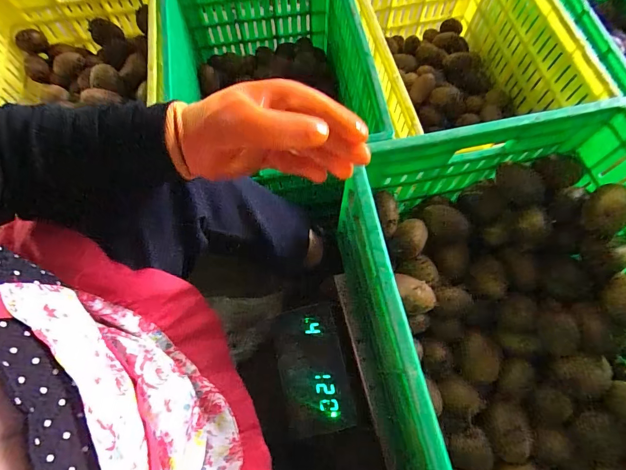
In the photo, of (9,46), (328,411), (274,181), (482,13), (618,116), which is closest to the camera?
(618,116)

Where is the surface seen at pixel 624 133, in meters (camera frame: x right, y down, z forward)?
(0.377, -0.123, 0.435)

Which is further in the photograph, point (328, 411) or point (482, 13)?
point (482, 13)

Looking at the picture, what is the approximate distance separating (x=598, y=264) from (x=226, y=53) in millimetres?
841

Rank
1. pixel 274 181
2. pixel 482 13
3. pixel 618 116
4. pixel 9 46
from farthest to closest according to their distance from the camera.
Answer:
1. pixel 482 13
2. pixel 9 46
3. pixel 274 181
4. pixel 618 116

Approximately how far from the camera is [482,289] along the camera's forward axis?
19.35 inches

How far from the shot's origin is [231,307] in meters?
0.669

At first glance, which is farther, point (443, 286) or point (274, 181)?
point (274, 181)

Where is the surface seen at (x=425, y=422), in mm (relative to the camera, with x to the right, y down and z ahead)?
(99, 165, 317)

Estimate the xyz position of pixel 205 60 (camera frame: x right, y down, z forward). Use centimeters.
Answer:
(-26.4, -42.9, 88.1)

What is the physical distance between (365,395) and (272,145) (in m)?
0.433

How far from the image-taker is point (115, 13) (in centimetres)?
74.2

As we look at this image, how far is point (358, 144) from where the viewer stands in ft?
1.043

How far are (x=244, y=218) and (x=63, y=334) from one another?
279 mm

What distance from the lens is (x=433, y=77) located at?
791 mm

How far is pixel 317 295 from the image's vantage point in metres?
0.633

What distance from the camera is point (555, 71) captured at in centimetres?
69.3

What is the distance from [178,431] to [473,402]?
0.360 metres

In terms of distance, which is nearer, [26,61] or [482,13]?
[26,61]

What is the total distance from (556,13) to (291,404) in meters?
0.884

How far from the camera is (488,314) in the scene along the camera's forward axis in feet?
1.627

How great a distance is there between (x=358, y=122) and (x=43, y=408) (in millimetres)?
295

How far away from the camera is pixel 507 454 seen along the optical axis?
43.3cm
